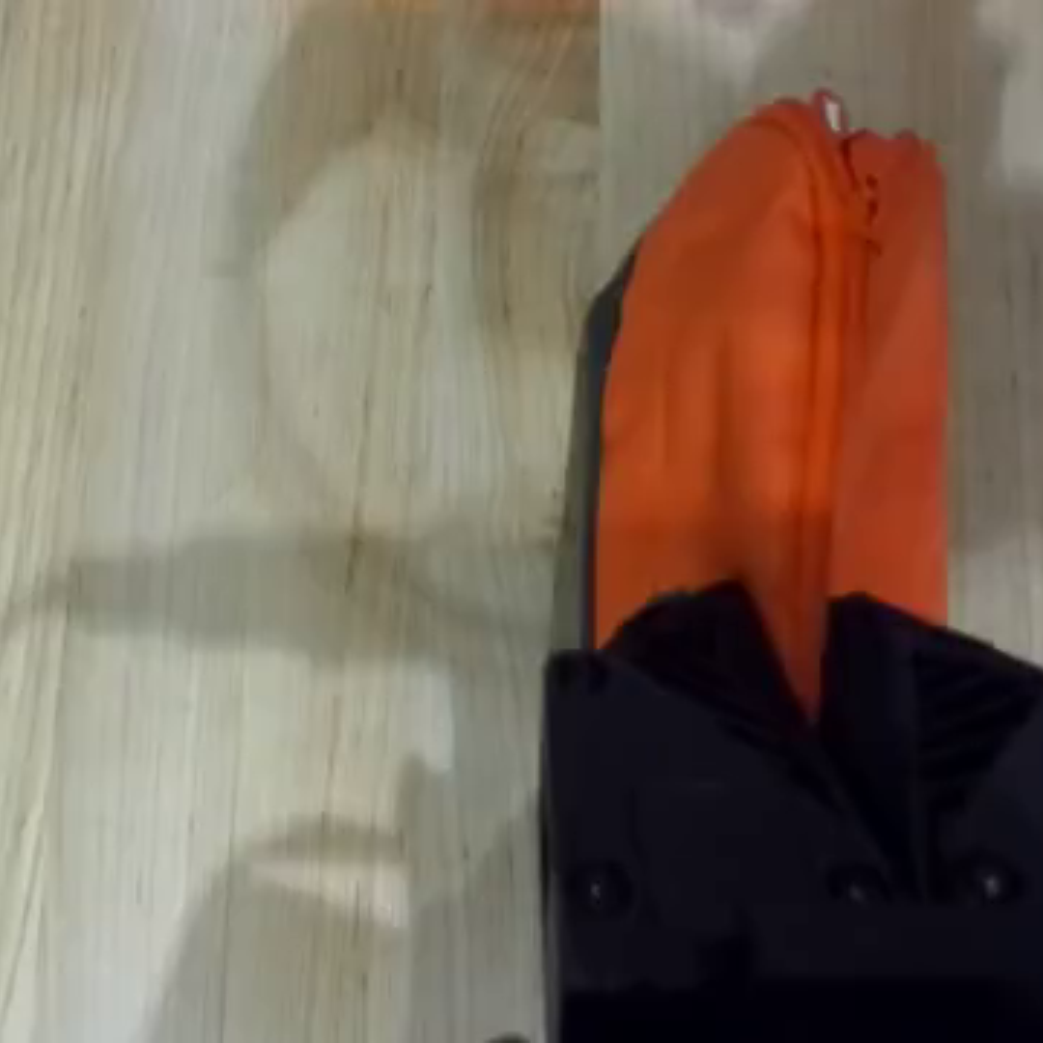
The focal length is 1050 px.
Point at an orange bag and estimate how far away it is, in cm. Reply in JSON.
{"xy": [772, 488], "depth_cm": 18.7}
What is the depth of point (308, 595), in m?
0.274
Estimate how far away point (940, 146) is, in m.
0.302
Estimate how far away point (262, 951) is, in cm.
25.9
